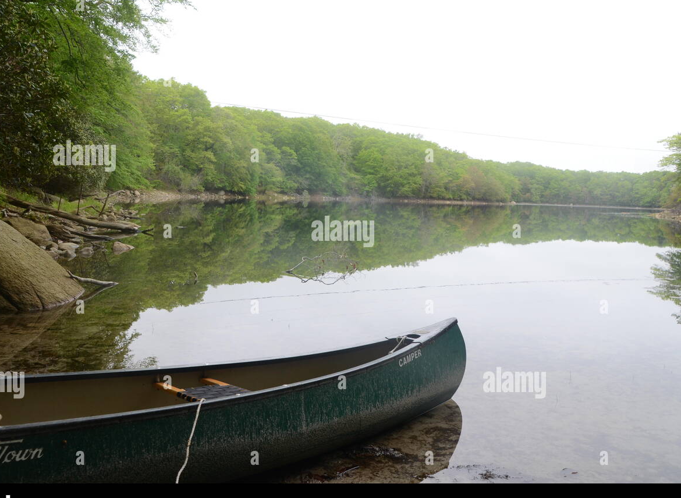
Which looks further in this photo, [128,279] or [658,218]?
[658,218]

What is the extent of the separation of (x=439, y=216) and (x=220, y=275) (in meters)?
41.5

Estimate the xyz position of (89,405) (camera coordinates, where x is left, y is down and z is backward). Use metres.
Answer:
(2.22, 1.38, -4.67)

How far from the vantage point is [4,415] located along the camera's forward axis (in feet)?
14.2

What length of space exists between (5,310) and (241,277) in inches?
249

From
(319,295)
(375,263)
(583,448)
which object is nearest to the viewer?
(583,448)

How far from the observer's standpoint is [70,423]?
345 centimetres

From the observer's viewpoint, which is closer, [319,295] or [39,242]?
[319,295]

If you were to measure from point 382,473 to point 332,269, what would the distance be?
1245 centimetres

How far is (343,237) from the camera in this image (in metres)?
27.8

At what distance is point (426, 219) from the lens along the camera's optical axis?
47.7 metres

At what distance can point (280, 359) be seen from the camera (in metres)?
5.68

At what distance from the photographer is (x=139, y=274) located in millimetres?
14474

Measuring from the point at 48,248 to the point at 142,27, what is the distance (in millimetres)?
8787

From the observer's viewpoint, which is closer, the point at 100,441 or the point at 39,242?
the point at 100,441

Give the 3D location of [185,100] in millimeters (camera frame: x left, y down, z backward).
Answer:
(20557, -19616, -70672)

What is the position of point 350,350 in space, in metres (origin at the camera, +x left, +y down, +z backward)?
(-0.12, 1.18, -6.15)

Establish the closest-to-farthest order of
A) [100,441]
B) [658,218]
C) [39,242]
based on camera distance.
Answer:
[100,441] → [39,242] → [658,218]

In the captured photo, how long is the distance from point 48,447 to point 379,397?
2.96m

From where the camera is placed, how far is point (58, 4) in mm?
15662

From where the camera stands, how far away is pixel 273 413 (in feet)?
14.6

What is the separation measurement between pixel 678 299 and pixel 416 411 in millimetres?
11240

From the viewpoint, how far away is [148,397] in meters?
5.04
